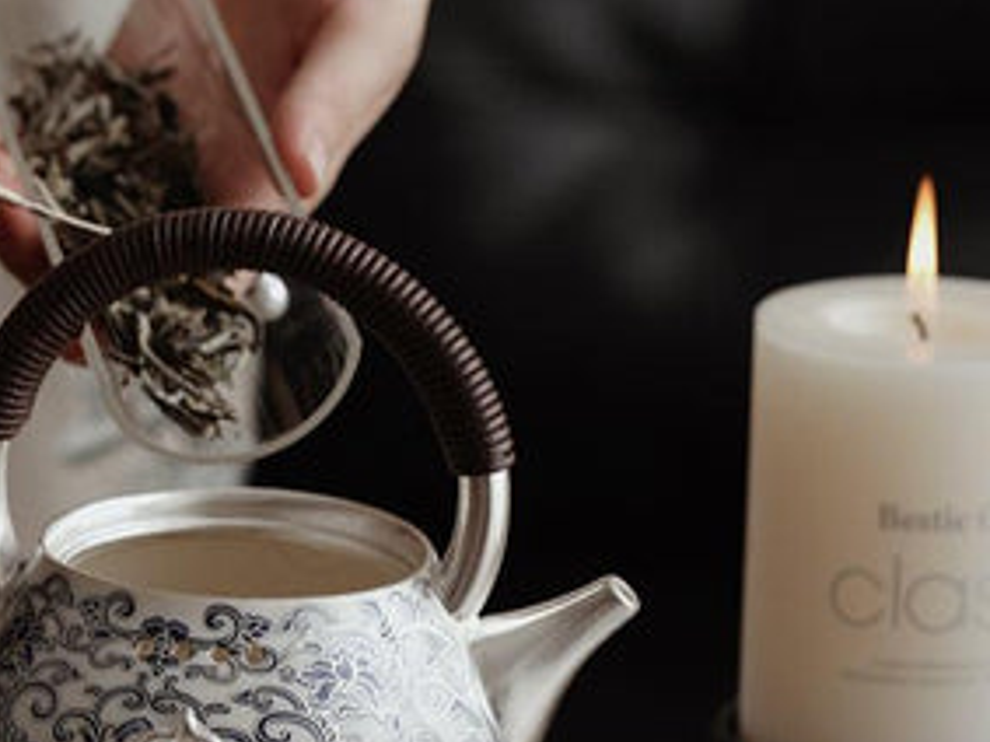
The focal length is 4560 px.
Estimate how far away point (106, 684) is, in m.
1.044
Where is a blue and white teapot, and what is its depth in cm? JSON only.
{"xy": [243, 673], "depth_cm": 104.0}
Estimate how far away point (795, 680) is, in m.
1.243
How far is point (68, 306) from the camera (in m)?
1.075
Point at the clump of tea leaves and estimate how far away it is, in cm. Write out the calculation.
Location: (120, 183)
Edge pixels: (61, 36), (222, 428)
Apparent span = √((222 - 61)² + (428 - 36)²) = 424 px
Physical span ≈ 12.5 cm
Depth = focal length · physical span / apparent span = 4560 · 12.5 / 424 = 134.4 cm
